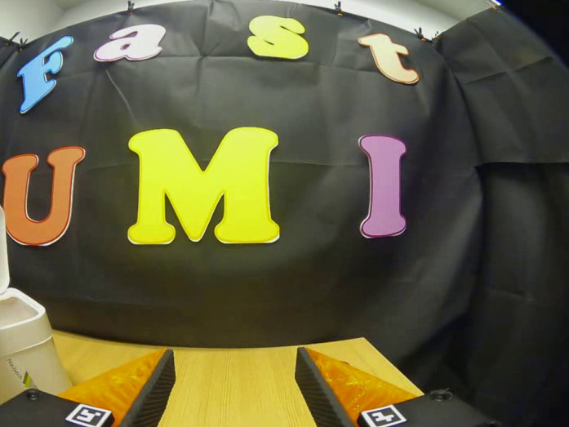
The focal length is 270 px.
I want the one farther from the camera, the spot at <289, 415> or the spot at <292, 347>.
The spot at <292, 347>
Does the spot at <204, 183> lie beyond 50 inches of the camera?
No
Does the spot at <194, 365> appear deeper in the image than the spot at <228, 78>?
No
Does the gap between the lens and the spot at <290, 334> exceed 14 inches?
Yes
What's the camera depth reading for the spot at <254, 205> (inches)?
~24.2 inches
